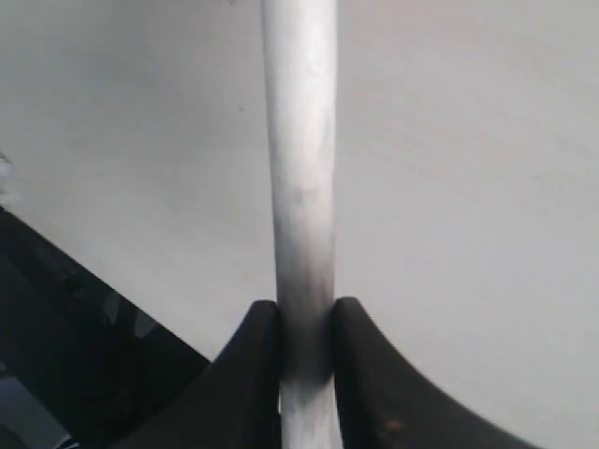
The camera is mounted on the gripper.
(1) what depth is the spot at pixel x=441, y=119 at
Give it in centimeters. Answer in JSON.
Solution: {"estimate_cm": 17.5}
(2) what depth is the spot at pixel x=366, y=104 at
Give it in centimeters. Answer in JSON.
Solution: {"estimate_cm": 18.9}
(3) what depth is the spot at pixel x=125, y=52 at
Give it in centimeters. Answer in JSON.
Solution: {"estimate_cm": 25.3}
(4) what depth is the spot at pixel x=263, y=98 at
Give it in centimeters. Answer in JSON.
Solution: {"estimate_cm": 21.4}
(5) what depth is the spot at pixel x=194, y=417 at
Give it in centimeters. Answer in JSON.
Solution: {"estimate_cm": 6.9}
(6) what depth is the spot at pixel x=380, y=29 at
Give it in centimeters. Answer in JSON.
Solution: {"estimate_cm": 18.1}
